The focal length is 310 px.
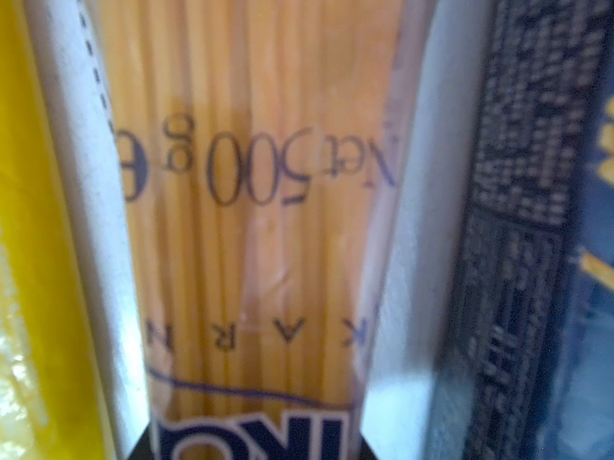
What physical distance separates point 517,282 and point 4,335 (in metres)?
0.117

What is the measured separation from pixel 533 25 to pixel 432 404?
101 mm

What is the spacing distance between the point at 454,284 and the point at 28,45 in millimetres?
125

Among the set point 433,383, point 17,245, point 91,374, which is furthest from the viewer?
point 433,383

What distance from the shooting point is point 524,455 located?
0.082 meters

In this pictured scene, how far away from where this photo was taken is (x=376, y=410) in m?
0.115

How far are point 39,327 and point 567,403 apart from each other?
119 millimetres

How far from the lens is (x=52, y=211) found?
0.068 meters

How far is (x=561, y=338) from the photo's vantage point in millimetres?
74

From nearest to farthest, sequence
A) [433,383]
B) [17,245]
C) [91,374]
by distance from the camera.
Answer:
1. [17,245]
2. [91,374]
3. [433,383]

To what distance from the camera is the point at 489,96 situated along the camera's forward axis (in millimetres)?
83

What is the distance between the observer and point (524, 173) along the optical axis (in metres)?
0.074

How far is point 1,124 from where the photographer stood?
0.056 metres

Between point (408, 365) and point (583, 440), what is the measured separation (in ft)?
0.132

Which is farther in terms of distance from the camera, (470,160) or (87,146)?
(470,160)

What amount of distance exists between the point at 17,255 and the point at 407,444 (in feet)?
0.433

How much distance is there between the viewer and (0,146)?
5.6 centimetres

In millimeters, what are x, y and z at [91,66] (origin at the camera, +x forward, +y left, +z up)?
(69, 54, 39)

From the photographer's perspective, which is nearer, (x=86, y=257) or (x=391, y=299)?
(x=86, y=257)

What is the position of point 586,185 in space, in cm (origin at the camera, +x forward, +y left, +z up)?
(6.6, -4.8, 0.8)

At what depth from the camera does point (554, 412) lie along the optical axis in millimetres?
78

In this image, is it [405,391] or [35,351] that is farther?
[405,391]

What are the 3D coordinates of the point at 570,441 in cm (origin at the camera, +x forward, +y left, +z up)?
(7.9, -5.3, -4.0)
